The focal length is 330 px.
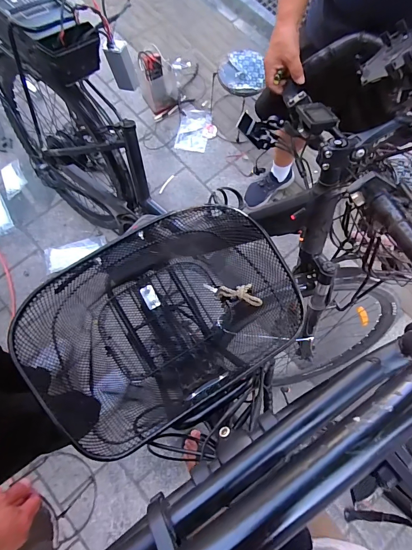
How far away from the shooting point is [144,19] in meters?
1.78

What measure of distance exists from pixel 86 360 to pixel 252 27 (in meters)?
1.89

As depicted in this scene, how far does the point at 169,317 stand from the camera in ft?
2.15

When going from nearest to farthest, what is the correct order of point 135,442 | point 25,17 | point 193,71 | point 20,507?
point 135,442 → point 20,507 → point 25,17 → point 193,71

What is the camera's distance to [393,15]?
0.54m

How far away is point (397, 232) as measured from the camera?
42.5 centimetres

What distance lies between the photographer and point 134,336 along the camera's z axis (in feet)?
2.07

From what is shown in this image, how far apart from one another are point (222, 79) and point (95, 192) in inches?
27.80

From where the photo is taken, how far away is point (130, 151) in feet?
2.95

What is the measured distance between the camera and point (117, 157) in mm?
985

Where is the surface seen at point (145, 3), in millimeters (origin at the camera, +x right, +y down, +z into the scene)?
(-332, -1482, 1786)

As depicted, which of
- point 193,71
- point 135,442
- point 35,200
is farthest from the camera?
point 193,71

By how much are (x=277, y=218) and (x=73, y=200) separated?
3.375ft

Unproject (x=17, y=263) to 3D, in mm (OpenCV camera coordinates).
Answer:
(-788, -47, 1365)

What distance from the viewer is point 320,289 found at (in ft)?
2.49

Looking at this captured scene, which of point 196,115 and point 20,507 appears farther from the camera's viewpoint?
point 196,115

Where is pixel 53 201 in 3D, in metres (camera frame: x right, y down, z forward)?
(-0.695, -0.337, 1.491)

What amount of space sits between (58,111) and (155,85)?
1.851 ft

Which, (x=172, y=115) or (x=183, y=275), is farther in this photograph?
(x=172, y=115)

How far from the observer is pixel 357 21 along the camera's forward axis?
1.911ft

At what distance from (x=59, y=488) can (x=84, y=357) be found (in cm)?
95.2

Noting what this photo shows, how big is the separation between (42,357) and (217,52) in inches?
68.83

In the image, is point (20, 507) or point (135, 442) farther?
point (20, 507)
